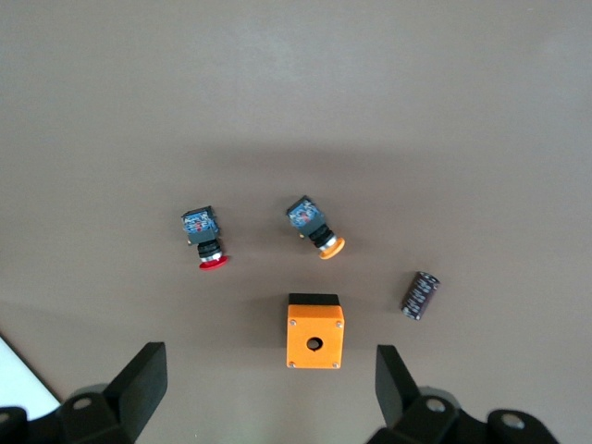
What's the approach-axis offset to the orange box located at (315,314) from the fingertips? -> 11.2 in.
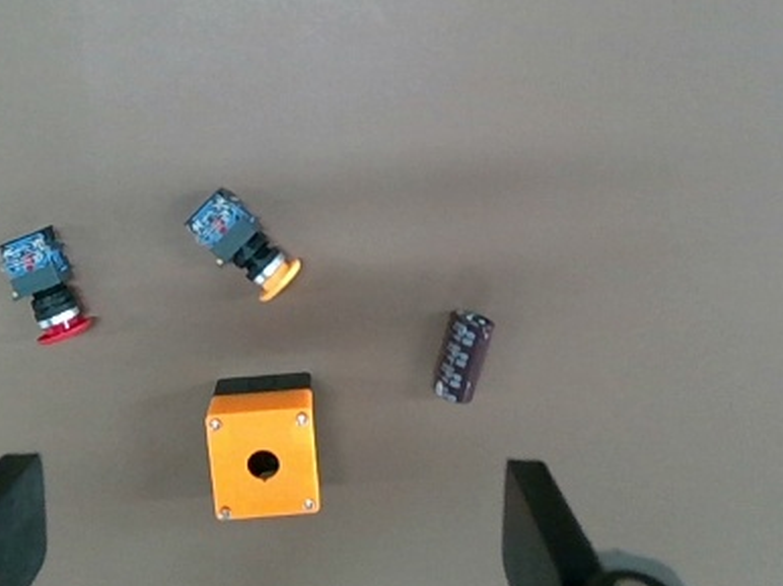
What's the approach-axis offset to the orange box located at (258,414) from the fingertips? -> 13.7 in.
